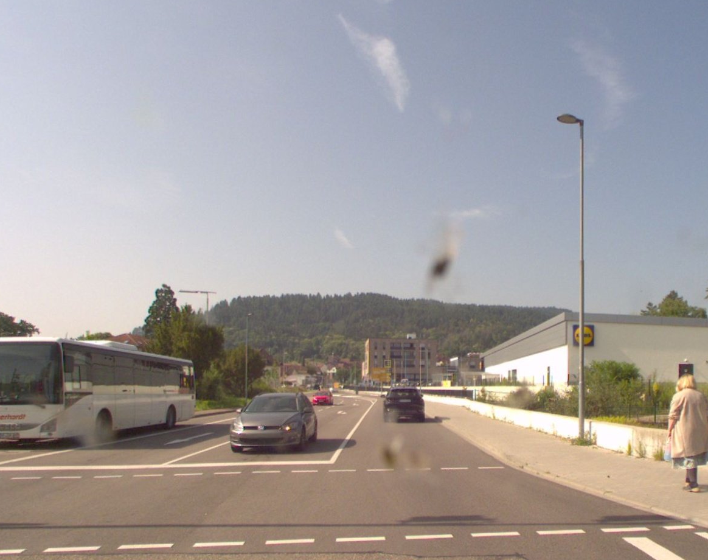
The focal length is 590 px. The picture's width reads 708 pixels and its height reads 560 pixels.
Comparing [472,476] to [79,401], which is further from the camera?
[79,401]

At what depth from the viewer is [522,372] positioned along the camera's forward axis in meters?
75.8

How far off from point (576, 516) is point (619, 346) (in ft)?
170

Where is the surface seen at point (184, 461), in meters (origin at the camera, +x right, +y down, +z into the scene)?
(-3.65, 3.91, 12.71)

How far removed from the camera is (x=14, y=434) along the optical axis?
15782mm

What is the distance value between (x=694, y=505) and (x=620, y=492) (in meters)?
1.14

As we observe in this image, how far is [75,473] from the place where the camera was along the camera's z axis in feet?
36.9

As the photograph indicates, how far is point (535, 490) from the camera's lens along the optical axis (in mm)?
7885

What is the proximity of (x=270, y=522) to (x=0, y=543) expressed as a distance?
8.81ft

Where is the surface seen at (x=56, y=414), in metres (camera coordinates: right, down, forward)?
(-7.81, 3.60, 15.99)

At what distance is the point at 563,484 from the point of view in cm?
841

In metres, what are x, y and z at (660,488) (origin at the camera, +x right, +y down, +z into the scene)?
(4.33, 2.86, 7.61)

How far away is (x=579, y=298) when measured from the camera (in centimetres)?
1425

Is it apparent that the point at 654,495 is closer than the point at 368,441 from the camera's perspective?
Yes

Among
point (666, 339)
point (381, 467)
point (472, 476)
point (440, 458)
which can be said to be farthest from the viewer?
point (666, 339)

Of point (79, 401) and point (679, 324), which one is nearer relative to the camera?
point (79, 401)

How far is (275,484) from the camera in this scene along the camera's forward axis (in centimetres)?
913

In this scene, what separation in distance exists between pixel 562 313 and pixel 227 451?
152 ft

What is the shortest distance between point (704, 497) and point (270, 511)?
558 cm

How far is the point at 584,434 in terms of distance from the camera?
45.5ft

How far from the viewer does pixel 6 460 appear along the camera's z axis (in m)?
13.6

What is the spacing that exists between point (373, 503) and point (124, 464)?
7.37 meters

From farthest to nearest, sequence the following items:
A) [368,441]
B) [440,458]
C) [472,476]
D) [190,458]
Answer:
[368,441]
[190,458]
[440,458]
[472,476]
